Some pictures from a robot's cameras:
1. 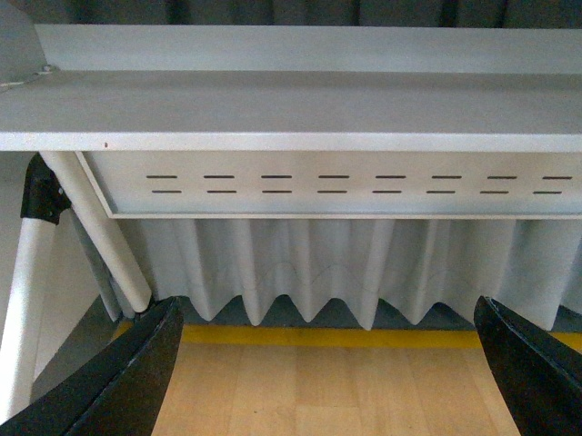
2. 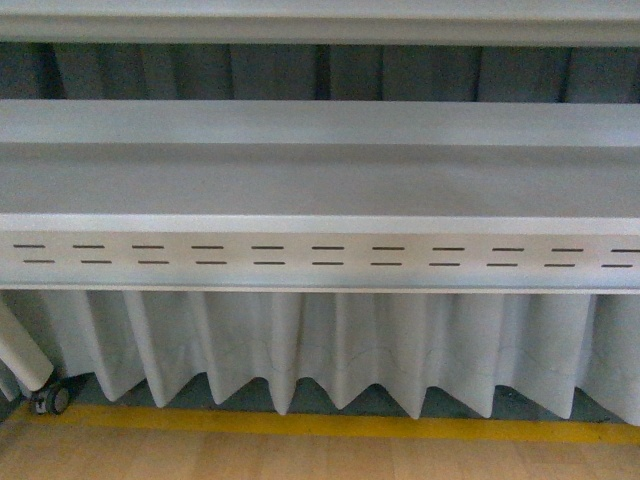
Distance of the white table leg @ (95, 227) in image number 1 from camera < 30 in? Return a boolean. True
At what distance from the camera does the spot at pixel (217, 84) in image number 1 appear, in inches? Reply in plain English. I'd estimate 19.7 in.
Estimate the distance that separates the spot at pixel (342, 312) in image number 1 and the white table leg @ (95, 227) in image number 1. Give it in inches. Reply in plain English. It's about 21.1 in.
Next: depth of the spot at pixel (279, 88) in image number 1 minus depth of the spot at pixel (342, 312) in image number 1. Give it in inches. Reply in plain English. That's about -13.4 in.
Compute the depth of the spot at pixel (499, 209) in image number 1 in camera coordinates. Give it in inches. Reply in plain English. Roughly 23.5 in.
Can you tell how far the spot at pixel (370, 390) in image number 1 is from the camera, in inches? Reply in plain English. I'd say 27.4 in.
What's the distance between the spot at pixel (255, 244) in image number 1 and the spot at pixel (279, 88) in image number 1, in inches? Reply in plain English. About 12.3 in.
